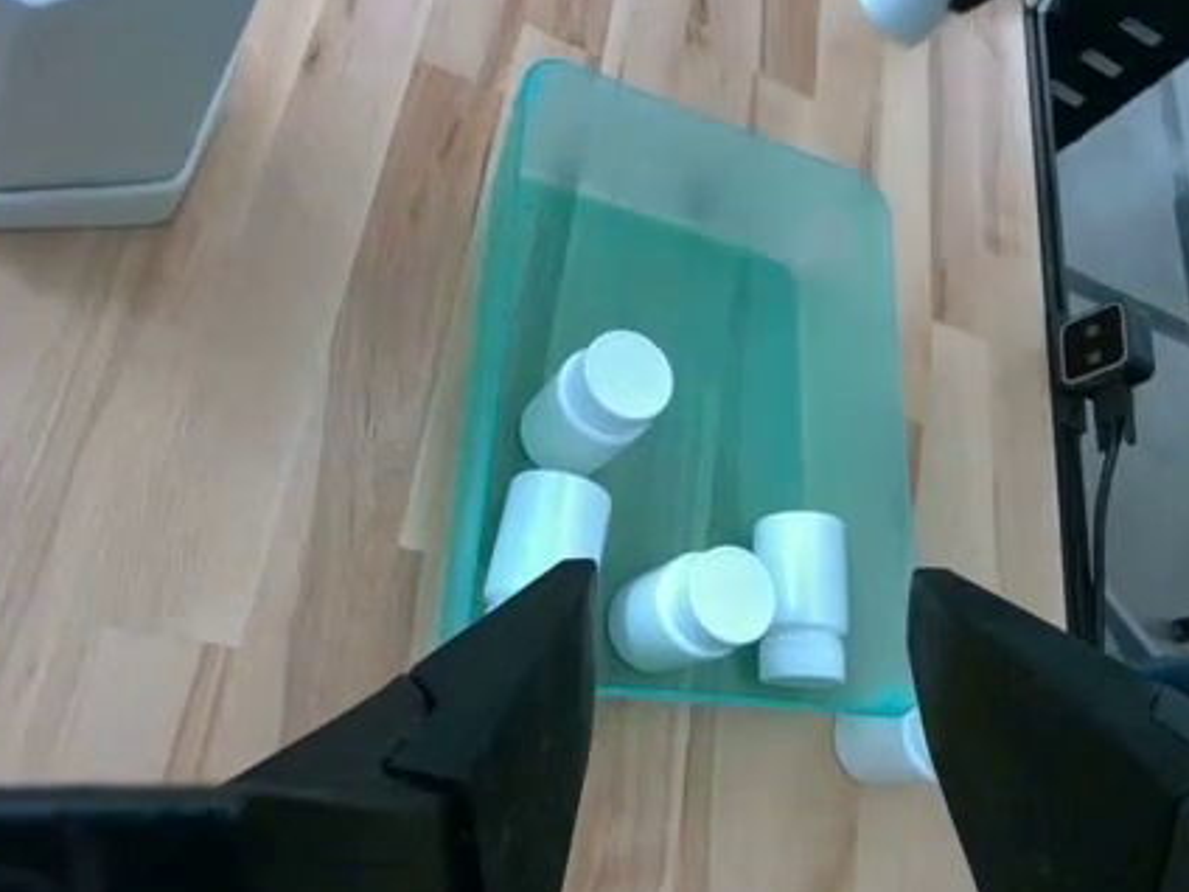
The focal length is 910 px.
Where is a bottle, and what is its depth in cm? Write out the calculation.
Location: (601, 402)
Endpoints: (558, 367), (633, 442)
Size in the image = √((633 − 558)² + (442 − 367)²) = 106 px
Real size ≈ 4.0 cm
Distance = focal length × real size ÷ size in the image = 910 × 4.0 ÷ 106 = 34.3 cm
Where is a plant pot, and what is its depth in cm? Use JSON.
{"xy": [26, 88], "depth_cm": 24.9}
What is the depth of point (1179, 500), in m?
2.10
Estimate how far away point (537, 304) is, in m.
0.41
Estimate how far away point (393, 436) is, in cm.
36.1
